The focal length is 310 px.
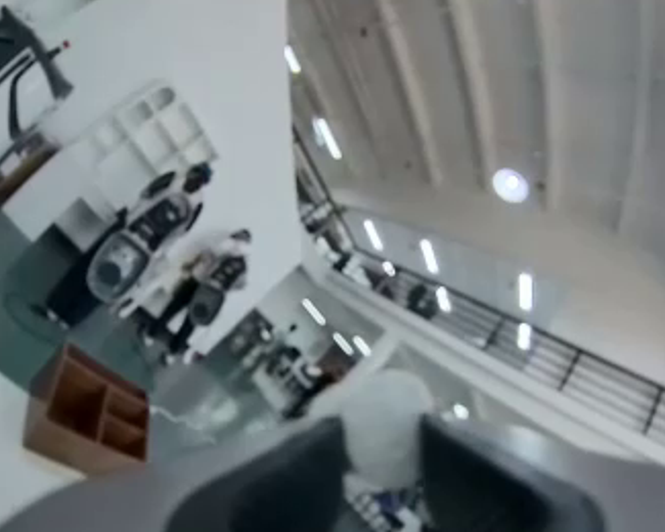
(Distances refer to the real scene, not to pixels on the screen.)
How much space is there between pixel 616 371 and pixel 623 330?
68.4 cm

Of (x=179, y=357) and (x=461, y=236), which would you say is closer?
(x=179, y=357)

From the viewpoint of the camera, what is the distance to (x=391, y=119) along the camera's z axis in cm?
673.6

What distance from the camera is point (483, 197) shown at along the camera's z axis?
616.5 centimetres

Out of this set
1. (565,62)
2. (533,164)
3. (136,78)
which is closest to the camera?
(136,78)

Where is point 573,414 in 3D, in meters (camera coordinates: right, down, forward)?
(2.791, 1.780, 2.763)

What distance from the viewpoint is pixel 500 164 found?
18.113 feet

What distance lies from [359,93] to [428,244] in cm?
419.6

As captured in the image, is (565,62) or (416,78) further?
(416,78)

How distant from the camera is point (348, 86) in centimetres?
684.0

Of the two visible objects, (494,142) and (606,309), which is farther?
(494,142)

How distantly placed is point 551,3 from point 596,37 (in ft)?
2.558

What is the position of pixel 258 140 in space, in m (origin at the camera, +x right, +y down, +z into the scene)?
(-0.885, -1.470, 3.496)

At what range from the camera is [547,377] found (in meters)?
3.427

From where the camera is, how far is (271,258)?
4.142 m

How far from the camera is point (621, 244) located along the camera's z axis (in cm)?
394.0

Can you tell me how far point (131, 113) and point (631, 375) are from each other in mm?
6425

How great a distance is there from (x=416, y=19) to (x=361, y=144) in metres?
3.739

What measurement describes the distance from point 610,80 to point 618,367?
13.066ft

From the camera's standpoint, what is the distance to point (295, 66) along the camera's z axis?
6.990 m

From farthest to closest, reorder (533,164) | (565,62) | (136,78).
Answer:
(533,164)
(565,62)
(136,78)

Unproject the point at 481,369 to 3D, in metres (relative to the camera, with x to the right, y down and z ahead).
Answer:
(2.000, 1.421, 3.760)

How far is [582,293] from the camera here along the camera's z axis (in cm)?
387.6
